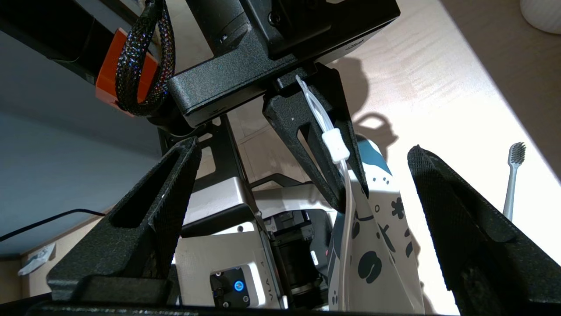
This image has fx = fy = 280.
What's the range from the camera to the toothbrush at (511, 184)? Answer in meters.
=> 0.296 meters.
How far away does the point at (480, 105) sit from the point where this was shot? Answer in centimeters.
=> 32.6 centimeters.
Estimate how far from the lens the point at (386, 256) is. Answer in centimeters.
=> 14.0 centimeters.
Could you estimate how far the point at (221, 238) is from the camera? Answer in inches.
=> 14.3 inches.
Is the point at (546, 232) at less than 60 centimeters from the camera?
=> Yes.
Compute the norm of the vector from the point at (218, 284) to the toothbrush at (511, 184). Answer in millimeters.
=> 449 millimeters.
